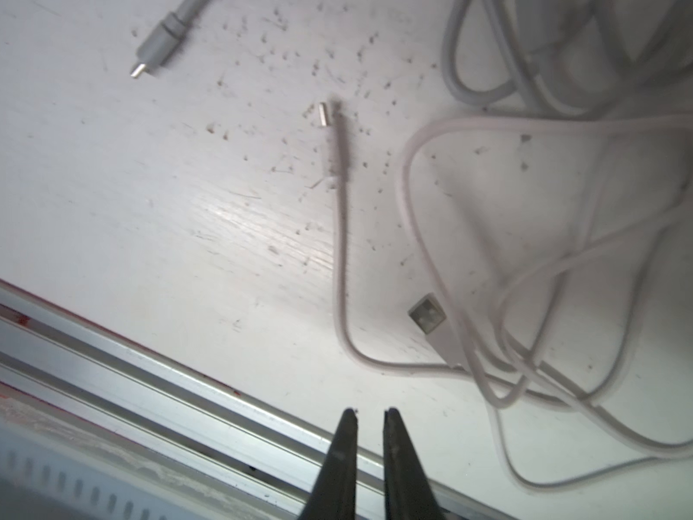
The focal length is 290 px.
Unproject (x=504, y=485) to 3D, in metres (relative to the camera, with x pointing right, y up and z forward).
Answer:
(0.086, -0.113, 0.152)

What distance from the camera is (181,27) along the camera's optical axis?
11.4 centimetres

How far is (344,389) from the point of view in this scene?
15.1cm

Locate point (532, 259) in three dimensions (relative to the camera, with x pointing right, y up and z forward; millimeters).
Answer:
(79, 0, 118)

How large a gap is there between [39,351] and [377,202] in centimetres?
20.4

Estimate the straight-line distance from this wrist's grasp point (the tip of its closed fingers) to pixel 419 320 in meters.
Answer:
0.052

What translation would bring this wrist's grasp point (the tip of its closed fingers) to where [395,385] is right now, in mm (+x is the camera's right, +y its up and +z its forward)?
(17, -9, 51)

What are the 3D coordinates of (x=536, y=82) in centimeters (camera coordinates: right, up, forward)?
(6.9, 5.9, 9.9)

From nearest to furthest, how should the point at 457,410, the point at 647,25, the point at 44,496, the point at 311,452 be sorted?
the point at 647,25, the point at 457,410, the point at 311,452, the point at 44,496

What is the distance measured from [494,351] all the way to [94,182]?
198 millimetres

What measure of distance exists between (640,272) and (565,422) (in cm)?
7.5

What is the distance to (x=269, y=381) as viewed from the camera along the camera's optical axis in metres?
0.158

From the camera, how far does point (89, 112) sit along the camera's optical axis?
5.23 inches

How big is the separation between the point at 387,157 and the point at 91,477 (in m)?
0.252

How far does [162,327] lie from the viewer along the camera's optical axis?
6.26 inches

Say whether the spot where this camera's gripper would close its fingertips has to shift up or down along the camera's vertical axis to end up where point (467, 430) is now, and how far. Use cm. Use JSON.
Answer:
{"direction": "down", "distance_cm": 3.2}

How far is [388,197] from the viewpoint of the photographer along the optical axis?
121mm

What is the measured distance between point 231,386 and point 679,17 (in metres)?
0.233

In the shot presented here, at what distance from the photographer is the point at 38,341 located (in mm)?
175

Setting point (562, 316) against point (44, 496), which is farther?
point (44, 496)

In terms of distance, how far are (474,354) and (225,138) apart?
0.142 metres

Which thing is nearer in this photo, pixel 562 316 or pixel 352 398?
pixel 562 316

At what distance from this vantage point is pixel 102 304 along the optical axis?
161 mm

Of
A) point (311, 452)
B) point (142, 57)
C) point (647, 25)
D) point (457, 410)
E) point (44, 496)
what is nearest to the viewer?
point (647, 25)

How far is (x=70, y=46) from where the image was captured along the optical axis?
4.98 inches

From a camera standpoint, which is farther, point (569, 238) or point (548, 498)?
point (548, 498)

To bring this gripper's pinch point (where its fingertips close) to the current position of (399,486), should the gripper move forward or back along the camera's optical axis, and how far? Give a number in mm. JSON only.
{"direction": "back", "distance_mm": 31}
